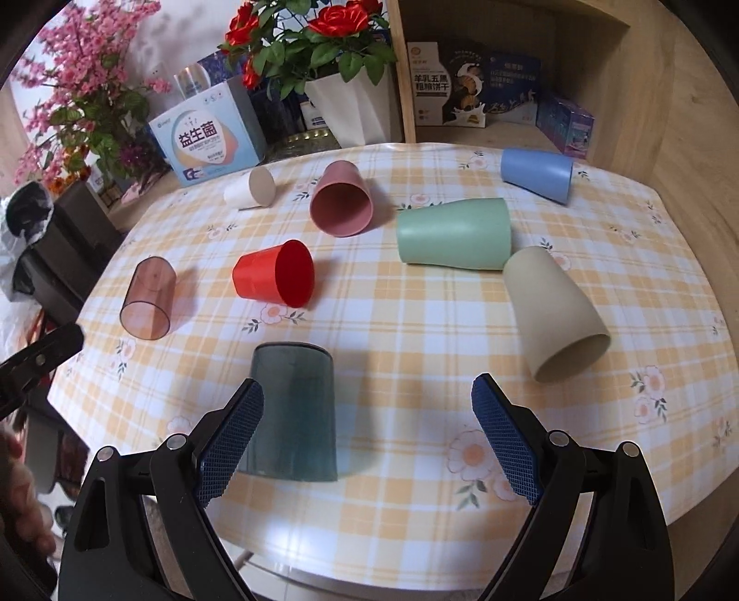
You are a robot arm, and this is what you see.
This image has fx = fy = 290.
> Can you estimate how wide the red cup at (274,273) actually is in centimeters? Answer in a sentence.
To grasp the red cup at (274,273), the gripper must open about 5.6 centimetres.
